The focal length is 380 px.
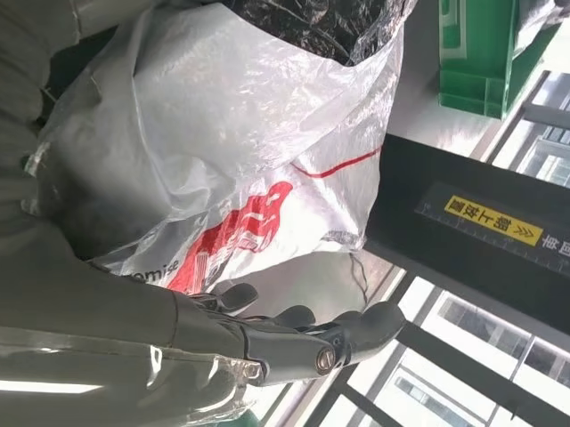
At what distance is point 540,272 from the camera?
0.364 meters

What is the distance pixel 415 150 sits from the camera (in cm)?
51.1

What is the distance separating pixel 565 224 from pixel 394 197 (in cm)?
18.1

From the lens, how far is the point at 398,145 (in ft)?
1.727

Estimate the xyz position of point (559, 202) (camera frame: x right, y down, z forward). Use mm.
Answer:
(299, -12, 404)

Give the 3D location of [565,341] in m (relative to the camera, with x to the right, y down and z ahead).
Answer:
(0.254, 0.115, 0.332)

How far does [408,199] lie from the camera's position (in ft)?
1.523

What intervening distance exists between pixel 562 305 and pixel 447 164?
0.692 ft

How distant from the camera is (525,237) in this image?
1.280 ft

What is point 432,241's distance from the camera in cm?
42.1

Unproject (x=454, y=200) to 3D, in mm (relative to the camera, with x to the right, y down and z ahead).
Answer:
(200, -15, 445)

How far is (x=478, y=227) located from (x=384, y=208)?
4.27 inches

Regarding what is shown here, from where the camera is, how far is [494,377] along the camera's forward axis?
109.69 inches

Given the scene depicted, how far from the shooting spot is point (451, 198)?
44.7 cm

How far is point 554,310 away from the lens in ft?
1.113
